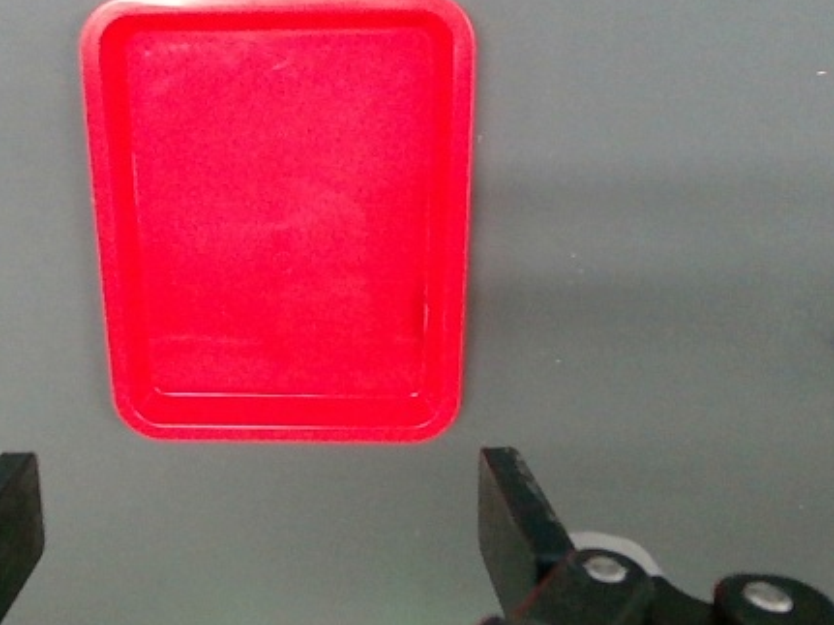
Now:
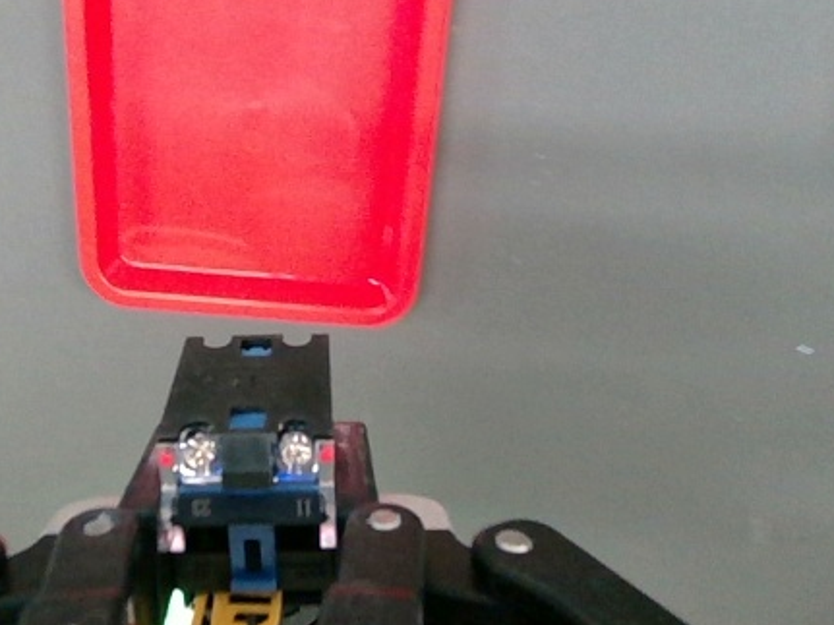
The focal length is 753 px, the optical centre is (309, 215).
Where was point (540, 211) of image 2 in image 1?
[578, 311]
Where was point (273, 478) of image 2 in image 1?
moved
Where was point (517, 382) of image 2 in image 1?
[570, 487]
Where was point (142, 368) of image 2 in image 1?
[178, 501]
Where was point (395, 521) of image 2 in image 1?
on the gripper
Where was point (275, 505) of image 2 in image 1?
moved
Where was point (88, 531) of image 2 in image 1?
on the gripper
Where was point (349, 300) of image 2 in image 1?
[391, 418]
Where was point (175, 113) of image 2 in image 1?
[202, 239]
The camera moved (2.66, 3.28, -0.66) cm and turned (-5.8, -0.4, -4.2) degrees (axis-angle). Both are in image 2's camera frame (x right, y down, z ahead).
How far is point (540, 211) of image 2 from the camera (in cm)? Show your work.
Same point in image 1: (578, 311)
Lens distortion: small
Without the rotation = (578, 311) rotated by (5.8, 0.4, 4.2) degrees = (577, 254)
Disparity in y = 254 - 211 = 43 px
Pixels from centre = 254 - 215 = 39 px
Depth = (focal length * move down - pixels from centre * move ahead) / disparity = (753 * 3.28 - 39 * (-0.66)) / 43 = (2469.84 - (-25.74)) / 43 = 2495.58 / 43 = 58.0 cm
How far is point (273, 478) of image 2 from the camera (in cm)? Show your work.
Same point in image 1: it moved, so can't triangulate
Depth by eye ≈ 12.1 cm
